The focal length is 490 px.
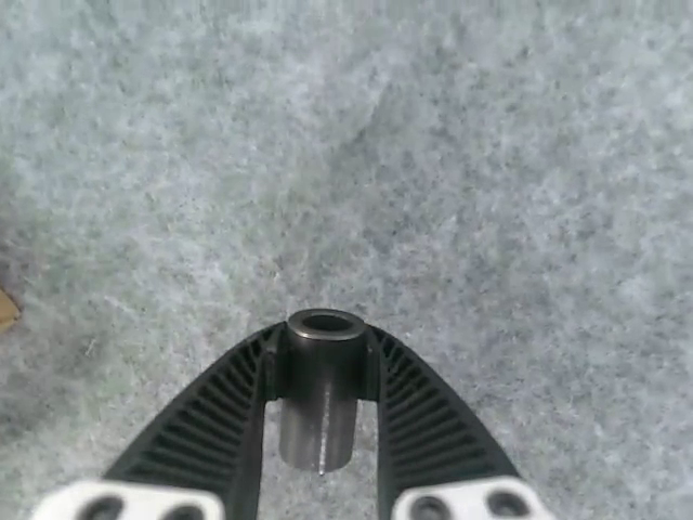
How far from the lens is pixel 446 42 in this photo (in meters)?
0.137

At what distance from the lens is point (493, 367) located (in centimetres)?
14.0

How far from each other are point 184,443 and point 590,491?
117 mm

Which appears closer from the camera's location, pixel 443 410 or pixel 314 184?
pixel 443 410

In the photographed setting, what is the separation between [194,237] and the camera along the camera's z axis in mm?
145

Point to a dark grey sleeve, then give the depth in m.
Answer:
(323, 391), 0.114 m

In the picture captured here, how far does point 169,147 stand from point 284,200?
37mm

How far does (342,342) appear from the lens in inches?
4.43

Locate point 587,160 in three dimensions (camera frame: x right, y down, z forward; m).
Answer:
(0.068, -0.027, 0.136)

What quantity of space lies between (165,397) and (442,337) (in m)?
0.086

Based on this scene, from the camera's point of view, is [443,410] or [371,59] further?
[371,59]

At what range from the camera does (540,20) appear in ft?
0.443

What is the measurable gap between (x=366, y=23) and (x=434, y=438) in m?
0.110

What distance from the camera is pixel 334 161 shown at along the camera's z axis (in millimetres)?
140

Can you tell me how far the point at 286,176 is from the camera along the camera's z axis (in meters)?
0.141

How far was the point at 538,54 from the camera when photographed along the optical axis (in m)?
0.136

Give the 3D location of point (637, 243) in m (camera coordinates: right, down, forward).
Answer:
(0.082, -0.004, 0.136)
